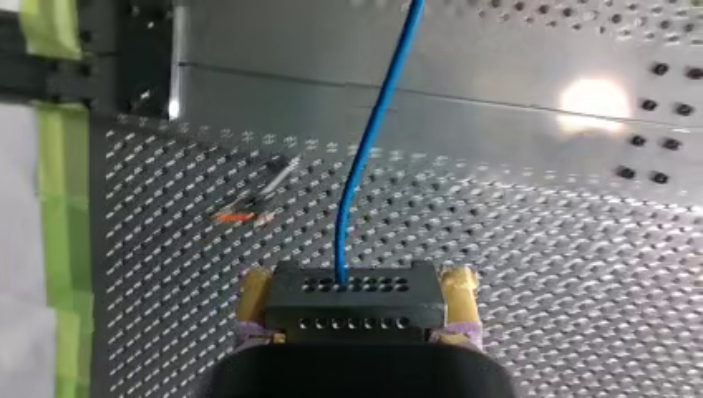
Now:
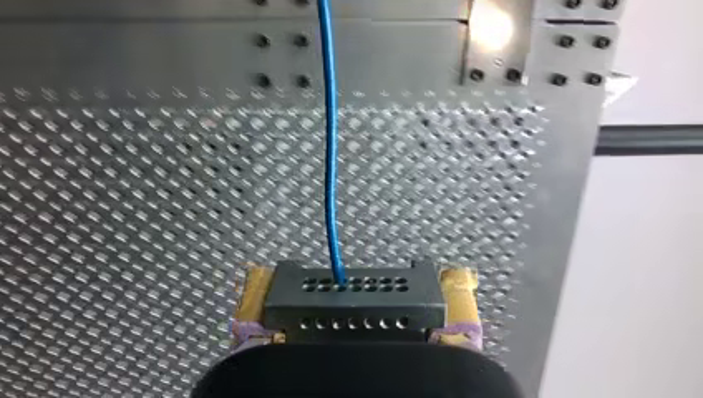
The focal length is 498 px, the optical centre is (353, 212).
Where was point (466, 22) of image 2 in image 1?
out of view
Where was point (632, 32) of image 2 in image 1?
out of view
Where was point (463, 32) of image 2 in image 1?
out of view
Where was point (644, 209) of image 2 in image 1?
out of view
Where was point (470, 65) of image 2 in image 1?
out of view
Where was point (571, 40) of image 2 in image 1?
out of view
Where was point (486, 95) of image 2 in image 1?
out of view
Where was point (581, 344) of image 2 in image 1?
out of view
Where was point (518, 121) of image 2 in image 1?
out of view
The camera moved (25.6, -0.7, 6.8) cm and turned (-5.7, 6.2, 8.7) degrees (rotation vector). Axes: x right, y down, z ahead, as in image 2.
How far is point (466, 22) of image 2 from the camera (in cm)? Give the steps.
Match in image 1: out of view, so can't triangulate
Depth: about 39.2 cm
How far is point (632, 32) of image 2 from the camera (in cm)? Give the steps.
Match in image 1: out of view, so can't triangulate
Depth: about 44.1 cm
